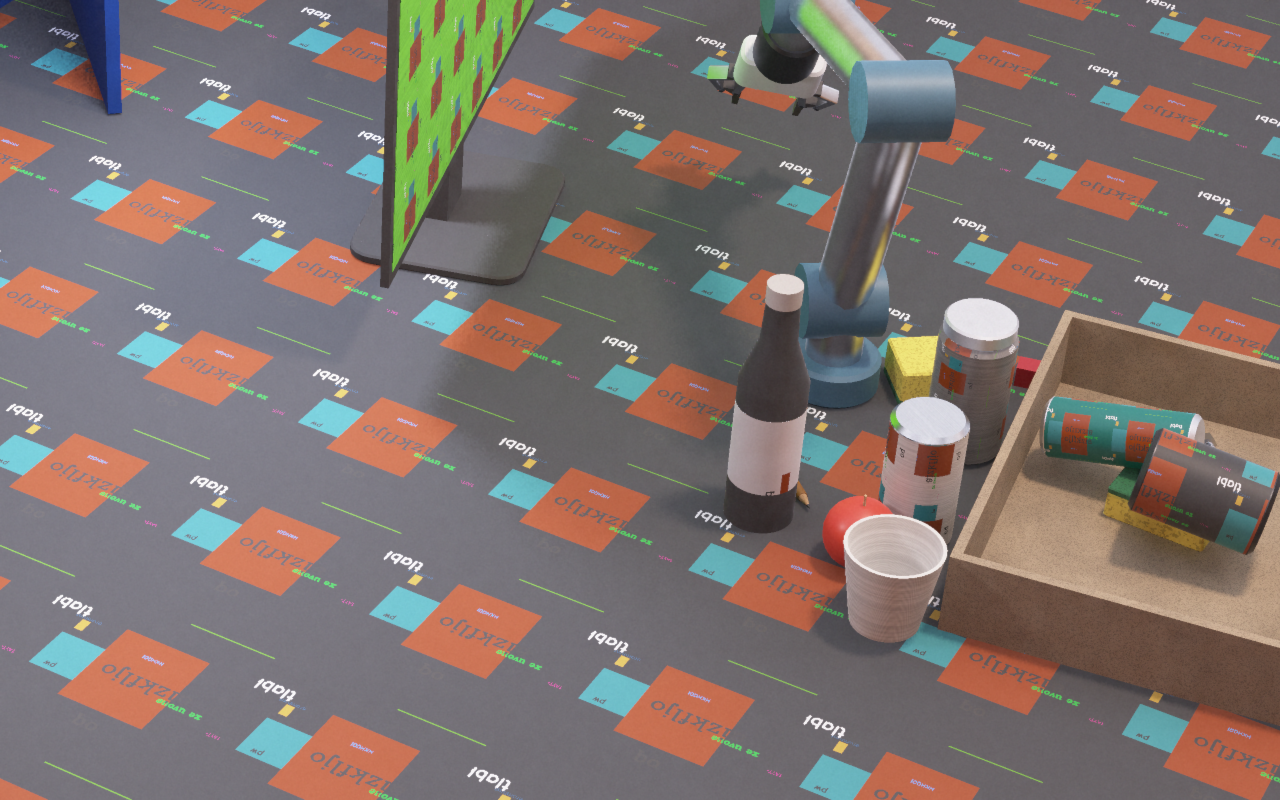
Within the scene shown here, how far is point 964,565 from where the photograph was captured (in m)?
2.39

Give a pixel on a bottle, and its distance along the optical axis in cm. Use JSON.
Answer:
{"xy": [769, 417], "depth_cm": 245.3}

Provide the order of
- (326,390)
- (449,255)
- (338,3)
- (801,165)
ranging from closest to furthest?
(326,390)
(449,255)
(801,165)
(338,3)

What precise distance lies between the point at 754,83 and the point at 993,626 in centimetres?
68.1

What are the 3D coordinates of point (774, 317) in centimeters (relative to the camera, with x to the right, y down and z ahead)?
(10.9, -6.7, 241.7)

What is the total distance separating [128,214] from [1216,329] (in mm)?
1042

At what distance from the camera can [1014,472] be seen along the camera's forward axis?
258.2cm

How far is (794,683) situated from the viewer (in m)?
2.36

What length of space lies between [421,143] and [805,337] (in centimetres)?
38.1

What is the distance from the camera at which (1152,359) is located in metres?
2.69

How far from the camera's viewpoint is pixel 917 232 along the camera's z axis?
294.0 cm

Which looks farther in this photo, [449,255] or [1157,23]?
[1157,23]

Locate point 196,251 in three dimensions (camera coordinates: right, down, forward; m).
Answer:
(-0.418, -0.140, 2.816)

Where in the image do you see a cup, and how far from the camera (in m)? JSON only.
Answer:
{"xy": [891, 574], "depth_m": 2.448}

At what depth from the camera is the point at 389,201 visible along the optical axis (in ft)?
8.44

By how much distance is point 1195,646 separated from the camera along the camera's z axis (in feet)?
7.72

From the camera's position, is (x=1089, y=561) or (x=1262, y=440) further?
(x=1262, y=440)

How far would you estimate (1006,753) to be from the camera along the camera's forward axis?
231.4 centimetres

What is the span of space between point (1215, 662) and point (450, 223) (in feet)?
2.96
